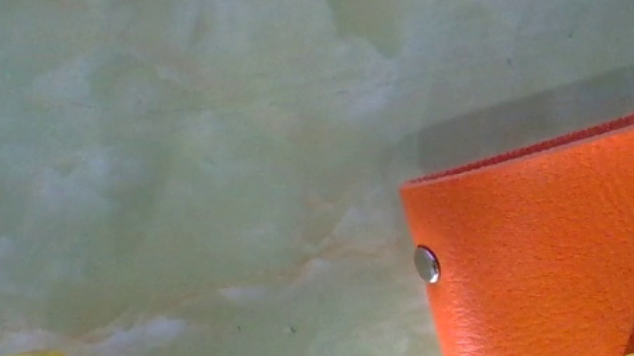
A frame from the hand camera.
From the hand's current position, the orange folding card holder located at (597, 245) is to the right.
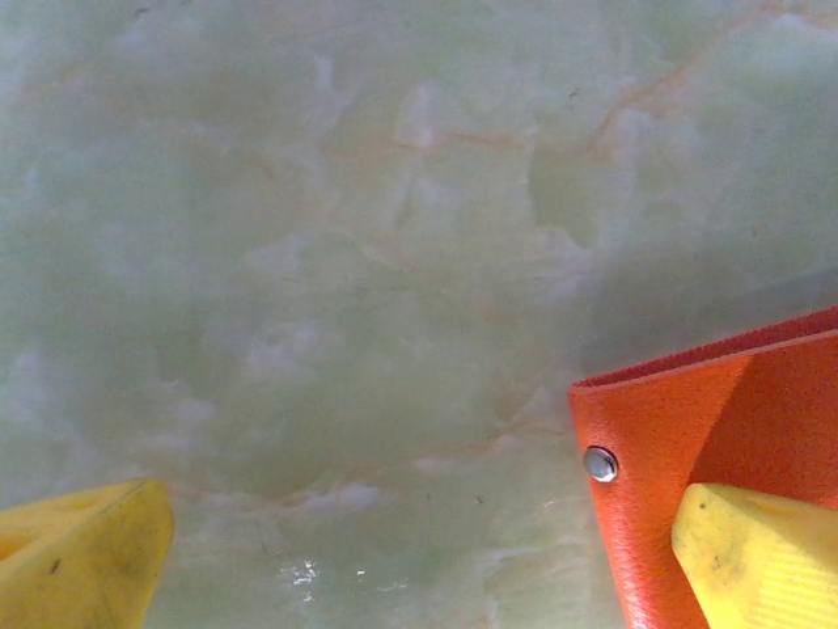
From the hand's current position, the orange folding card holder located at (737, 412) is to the right.
